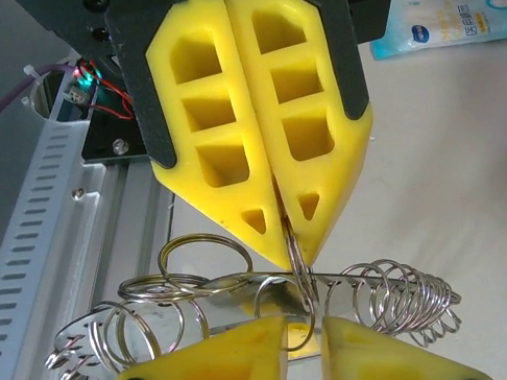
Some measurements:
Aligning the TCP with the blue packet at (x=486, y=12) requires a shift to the right.
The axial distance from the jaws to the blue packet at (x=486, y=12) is 0.365 m.
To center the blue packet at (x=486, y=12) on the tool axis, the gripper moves 0.177 m right and 0.048 m up.
